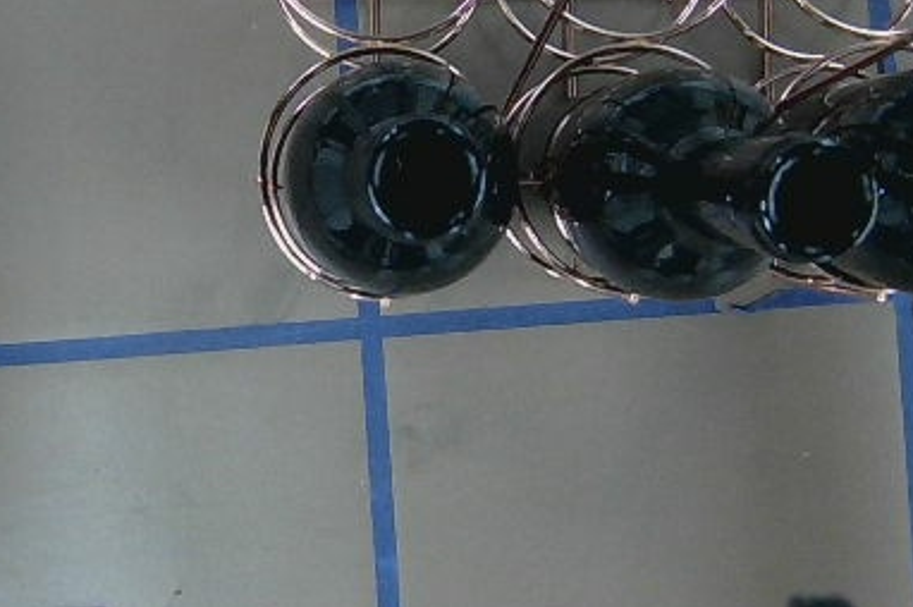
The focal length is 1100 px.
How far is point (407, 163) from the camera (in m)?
0.24
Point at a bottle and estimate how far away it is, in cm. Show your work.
Position in the image: (670, 189)
Edges: (670, 69), (739, 283)
Size in pixels = sqrt((739 - 670)^2 + (283 - 69)^2) = 225 px
Real size ≈ 6.8 cm
Distance = focal length * real size / size in pixels = 1100 * 6.8 / 225 = 33.2 cm
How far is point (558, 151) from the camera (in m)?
0.36
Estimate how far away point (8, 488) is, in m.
0.49
